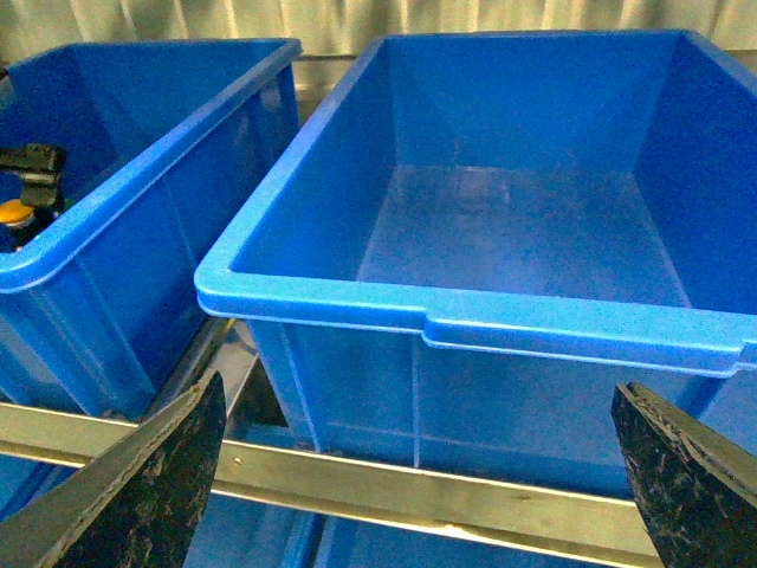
Shift needed to aim at the metal frame bar @ [558, 523], excluding any forward motion?
=> Right: 10.7 cm; down: 20.8 cm
What's the forward offset of the metal frame bar @ [558, 523] from the fingertips along the tool axis?
=> About 10.7 cm
